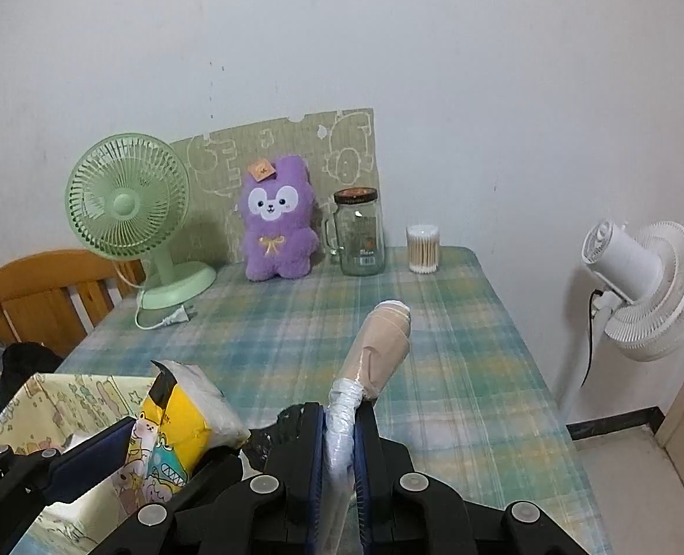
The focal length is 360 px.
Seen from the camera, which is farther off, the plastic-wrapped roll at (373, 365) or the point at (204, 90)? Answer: the point at (204, 90)
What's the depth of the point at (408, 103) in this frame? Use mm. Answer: about 591 millimetres
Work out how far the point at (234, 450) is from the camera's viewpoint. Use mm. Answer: about 118 millimetres
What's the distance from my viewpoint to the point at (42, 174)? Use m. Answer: about 0.648 metres
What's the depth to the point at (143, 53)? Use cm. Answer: about 54.5 centimetres
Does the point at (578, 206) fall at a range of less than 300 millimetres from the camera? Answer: no
